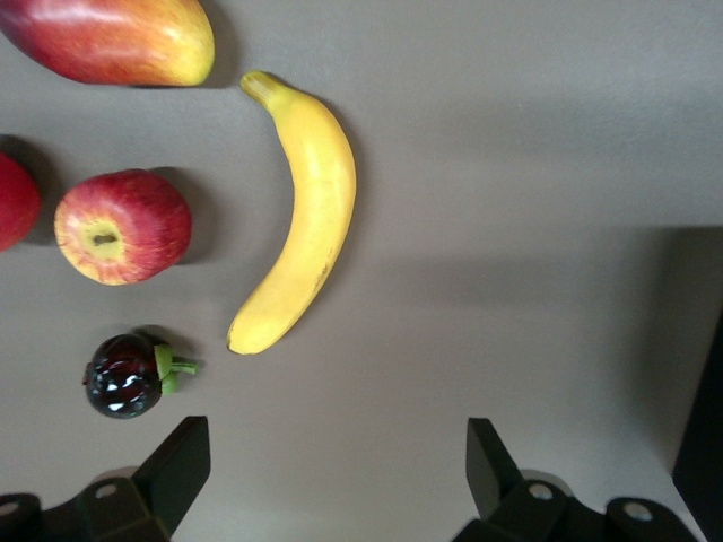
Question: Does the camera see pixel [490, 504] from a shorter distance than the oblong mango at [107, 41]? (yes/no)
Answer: yes

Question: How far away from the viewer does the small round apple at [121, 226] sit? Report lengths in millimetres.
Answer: 250 mm

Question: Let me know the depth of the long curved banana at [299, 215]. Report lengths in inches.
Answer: 10.5 in

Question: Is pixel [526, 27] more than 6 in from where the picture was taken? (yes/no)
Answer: yes

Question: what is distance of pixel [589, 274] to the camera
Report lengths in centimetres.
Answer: 30.3 cm

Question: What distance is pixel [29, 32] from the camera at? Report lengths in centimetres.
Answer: 22.5 cm

